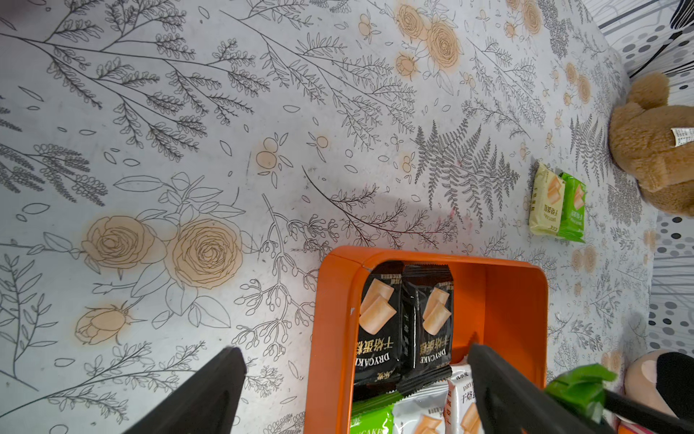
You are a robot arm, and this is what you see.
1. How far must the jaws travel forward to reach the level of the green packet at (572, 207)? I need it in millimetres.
222 millimetres.
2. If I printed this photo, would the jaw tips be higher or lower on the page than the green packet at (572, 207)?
Lower.
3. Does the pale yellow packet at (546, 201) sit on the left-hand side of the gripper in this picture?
Nope.
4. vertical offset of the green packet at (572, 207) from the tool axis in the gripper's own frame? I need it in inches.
Down: 1.6 inches.
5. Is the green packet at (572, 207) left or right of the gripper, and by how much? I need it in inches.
Right: 11.3 inches.
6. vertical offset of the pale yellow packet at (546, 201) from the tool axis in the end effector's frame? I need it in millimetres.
Down: 27 millimetres.
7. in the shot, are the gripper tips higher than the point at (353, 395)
Yep.
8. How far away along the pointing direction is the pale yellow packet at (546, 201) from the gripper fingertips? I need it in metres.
0.204 metres.
